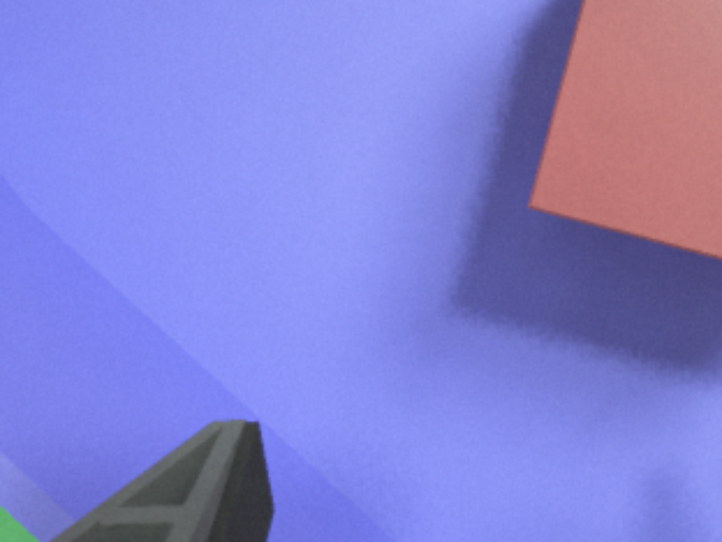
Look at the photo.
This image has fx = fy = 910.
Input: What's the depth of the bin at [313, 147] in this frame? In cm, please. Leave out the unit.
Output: 16.4
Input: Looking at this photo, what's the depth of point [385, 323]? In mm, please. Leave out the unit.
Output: 164
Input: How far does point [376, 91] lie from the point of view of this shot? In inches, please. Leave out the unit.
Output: 6.3
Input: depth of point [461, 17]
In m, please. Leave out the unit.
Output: 0.156
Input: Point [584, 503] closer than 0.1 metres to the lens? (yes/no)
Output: no
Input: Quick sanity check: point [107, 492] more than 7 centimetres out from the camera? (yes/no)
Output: yes
